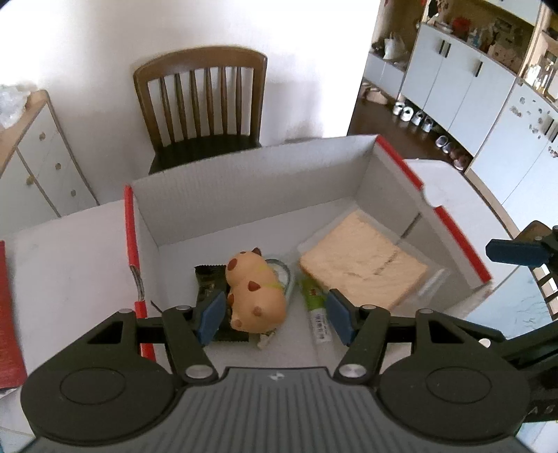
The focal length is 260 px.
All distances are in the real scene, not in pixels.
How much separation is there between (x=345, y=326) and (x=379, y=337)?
0.026 metres

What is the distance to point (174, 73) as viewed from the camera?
700 mm

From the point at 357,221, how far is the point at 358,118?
6.848 feet

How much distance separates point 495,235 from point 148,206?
53.4cm

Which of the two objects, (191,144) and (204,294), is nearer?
(204,294)

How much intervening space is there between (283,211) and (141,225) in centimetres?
17.2

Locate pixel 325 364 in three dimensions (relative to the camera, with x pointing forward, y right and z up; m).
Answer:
(0.224, 0.048, -0.127)

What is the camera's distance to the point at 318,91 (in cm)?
100.9

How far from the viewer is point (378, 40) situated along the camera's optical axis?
2.052 meters

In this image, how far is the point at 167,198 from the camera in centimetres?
23.3

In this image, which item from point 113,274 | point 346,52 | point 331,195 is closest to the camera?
point 113,274

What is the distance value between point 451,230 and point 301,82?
3.141 ft

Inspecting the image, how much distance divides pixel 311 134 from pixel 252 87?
1.547 ft

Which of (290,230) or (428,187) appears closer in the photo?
(290,230)

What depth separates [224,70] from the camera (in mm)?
770

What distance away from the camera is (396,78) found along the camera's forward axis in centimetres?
200.8

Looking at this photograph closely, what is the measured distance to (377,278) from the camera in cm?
20.5

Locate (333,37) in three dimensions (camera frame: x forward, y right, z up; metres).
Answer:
(0.796, 0.229, 0.760)

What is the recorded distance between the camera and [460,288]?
0.675 ft

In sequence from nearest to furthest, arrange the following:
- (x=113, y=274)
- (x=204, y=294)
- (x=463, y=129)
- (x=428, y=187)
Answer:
(x=204, y=294), (x=113, y=274), (x=428, y=187), (x=463, y=129)

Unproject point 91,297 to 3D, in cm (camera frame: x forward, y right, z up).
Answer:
(24.2, -21.4, -7.6)

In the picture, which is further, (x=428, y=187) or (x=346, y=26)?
(x=346, y=26)

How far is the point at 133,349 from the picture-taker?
6.5 centimetres
